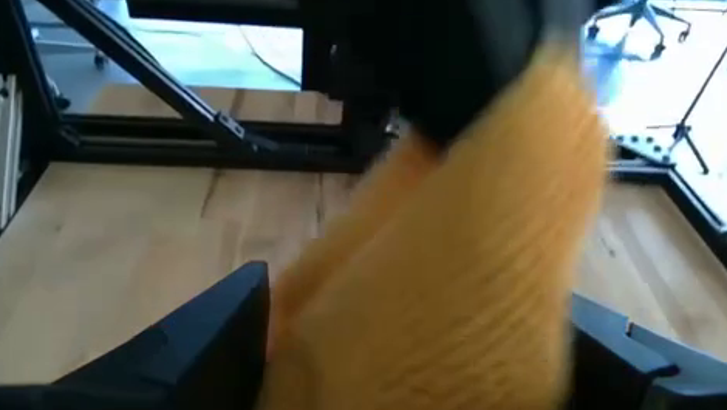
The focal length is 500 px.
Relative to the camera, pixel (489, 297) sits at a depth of 6.8 cm.
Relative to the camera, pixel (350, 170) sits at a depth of 58.6 cm.
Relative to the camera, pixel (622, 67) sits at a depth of 292.9 cm.
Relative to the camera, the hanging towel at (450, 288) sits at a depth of 6.9 cm.
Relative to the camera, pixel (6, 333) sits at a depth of 38.7 cm.
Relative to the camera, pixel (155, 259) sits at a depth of 46.2 cm.
